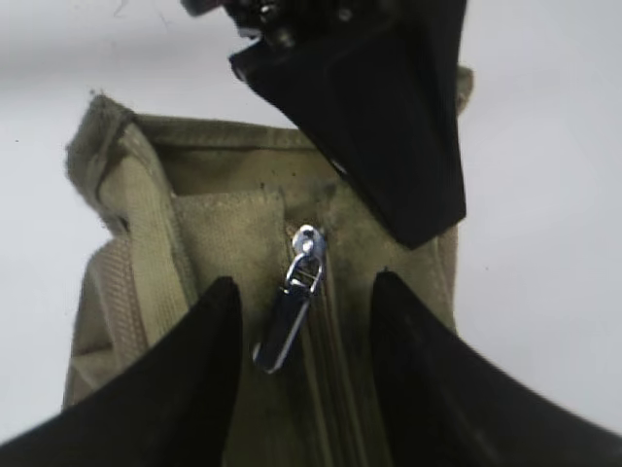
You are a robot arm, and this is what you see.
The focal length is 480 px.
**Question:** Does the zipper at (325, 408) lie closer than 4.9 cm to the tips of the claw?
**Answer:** yes

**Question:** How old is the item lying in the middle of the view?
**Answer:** The photo can't tell me how old it is.

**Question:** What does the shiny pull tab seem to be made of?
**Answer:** Silvery metal, it seems.

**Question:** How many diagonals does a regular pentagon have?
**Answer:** A regular pentagon has five diagonals.

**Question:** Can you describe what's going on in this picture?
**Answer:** A dark gripper is positioned over an olive-green fabric item with a zipper, which lies on a pale surface.

